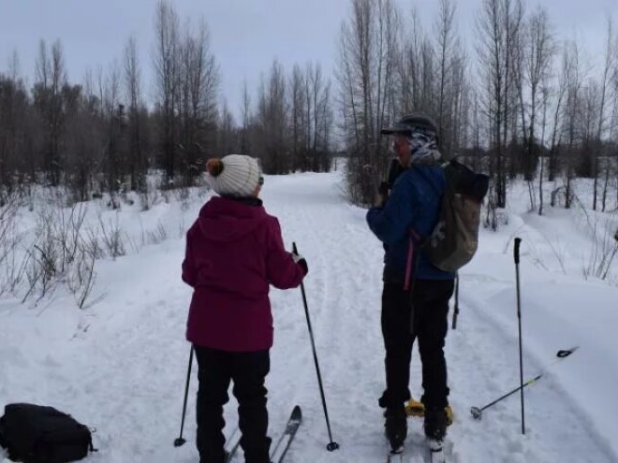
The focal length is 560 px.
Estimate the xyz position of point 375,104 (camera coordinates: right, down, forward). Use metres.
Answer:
(3.00, -5.79, 25.55)

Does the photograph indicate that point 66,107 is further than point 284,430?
Yes

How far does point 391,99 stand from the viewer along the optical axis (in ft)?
83.8

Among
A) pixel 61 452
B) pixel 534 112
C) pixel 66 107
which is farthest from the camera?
pixel 66 107

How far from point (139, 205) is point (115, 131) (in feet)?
32.9

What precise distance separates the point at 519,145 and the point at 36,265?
2266 cm

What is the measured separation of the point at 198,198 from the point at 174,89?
922 cm

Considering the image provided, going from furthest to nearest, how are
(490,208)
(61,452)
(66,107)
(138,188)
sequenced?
(66,107)
(138,188)
(490,208)
(61,452)

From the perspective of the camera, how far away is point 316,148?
5472cm

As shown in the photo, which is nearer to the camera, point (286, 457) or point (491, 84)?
point (286, 457)

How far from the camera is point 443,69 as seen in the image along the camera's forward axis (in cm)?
2475

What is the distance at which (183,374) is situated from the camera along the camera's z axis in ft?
16.7

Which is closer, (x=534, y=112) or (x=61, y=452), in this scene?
(x=61, y=452)

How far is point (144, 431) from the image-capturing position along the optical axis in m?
3.96

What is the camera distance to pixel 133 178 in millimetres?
29718

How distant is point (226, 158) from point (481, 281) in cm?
639

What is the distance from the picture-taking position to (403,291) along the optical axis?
3459 mm

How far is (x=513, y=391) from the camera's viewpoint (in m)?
4.22

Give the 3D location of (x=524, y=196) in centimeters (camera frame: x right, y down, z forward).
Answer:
(1076, -173, 2801)

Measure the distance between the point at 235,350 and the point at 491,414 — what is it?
7.27ft

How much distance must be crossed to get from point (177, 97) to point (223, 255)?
3111 cm

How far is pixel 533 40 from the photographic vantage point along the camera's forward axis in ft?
75.8

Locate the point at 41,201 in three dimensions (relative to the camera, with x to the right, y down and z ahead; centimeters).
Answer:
(-734, -82, 1545)
